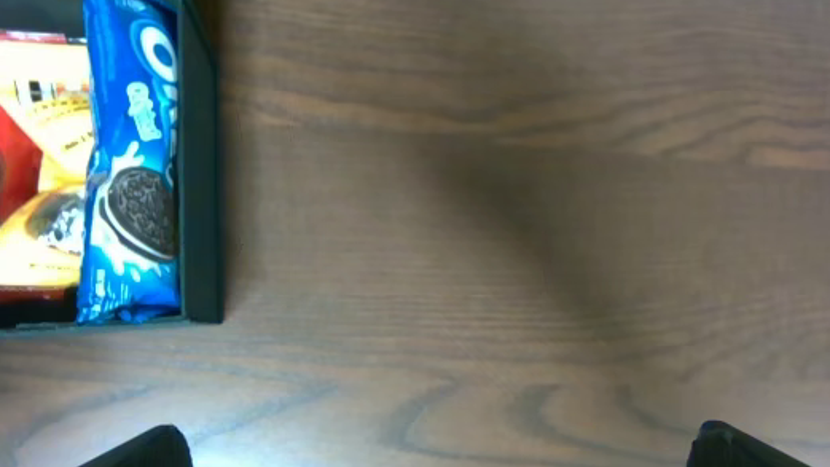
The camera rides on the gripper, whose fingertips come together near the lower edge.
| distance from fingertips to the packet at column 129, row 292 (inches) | 8.0 |
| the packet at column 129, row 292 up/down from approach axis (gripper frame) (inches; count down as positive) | 1.4 |
